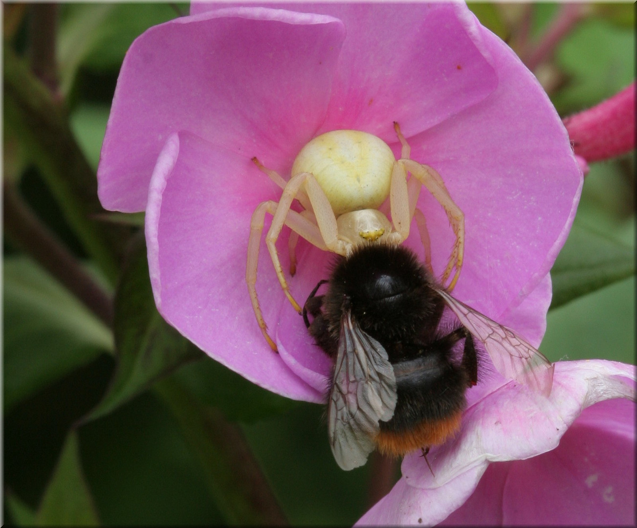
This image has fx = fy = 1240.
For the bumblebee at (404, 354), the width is 0.5 in.
